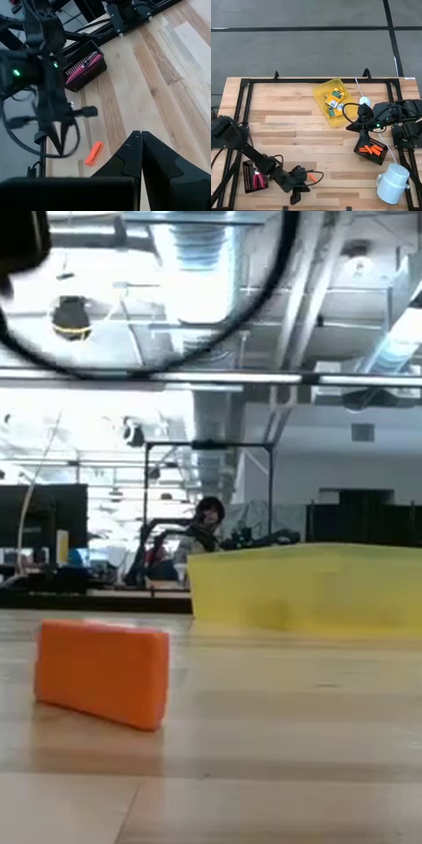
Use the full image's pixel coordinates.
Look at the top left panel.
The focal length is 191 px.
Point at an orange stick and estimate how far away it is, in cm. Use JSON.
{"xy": [94, 153], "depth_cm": 43.6}
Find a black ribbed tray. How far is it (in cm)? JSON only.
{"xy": [84, 66], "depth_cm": 55.4}
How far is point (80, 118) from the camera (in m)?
0.522
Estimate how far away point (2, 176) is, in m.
1.859
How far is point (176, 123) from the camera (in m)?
0.400
